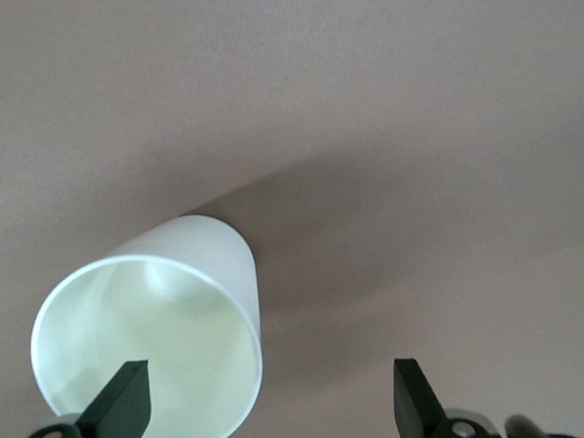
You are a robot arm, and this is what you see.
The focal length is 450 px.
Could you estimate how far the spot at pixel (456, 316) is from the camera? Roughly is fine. 23 cm
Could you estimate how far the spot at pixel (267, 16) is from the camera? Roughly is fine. 19 cm
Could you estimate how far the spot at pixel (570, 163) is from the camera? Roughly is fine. 21 cm
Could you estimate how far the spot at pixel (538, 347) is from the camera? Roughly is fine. 23 cm
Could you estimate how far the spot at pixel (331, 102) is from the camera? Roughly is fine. 20 cm
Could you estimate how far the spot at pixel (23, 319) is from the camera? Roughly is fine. 23 cm
